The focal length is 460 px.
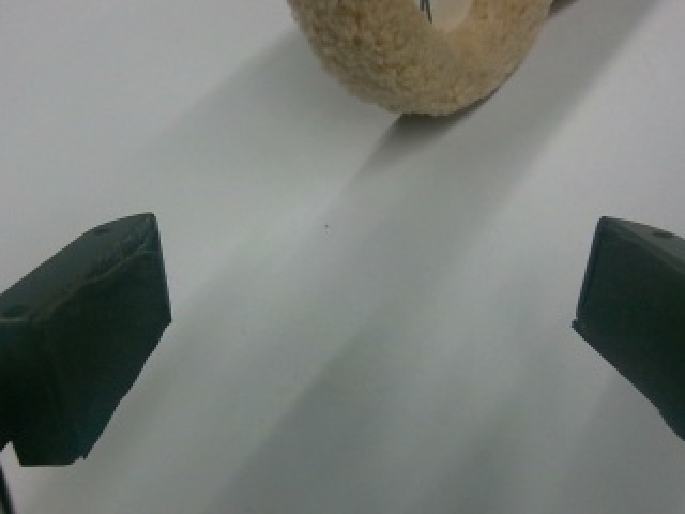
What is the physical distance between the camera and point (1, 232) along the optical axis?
0.564 ft

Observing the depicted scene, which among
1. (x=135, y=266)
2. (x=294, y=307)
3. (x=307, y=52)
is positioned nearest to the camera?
(x=135, y=266)

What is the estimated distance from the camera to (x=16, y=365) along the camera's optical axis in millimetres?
61

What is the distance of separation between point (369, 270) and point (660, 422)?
0.086m

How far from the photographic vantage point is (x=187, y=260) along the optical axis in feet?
0.512

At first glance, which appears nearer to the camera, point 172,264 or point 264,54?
point 172,264

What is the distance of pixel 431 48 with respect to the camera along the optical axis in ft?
0.463

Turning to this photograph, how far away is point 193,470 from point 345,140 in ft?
0.404

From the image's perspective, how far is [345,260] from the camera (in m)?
0.150

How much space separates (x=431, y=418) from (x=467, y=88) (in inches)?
4.39

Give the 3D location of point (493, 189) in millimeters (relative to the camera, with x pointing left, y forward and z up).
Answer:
(-52, 159, 23)

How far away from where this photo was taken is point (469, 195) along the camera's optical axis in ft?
0.519

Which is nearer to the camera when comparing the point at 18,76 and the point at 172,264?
the point at 172,264

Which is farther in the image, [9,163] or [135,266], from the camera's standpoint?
[9,163]

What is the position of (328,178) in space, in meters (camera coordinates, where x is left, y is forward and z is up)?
(0.005, 0.169, 0.029)

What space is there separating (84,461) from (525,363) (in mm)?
123

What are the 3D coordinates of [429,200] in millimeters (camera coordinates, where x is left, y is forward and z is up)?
(-30, 159, 19)

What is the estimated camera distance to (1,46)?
24.8cm

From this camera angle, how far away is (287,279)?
148mm

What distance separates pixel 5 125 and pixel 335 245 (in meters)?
0.169

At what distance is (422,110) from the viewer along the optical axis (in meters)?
0.158

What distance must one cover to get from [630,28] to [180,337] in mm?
221

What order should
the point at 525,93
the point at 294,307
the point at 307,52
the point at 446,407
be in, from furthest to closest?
the point at 307,52
the point at 525,93
the point at 294,307
the point at 446,407
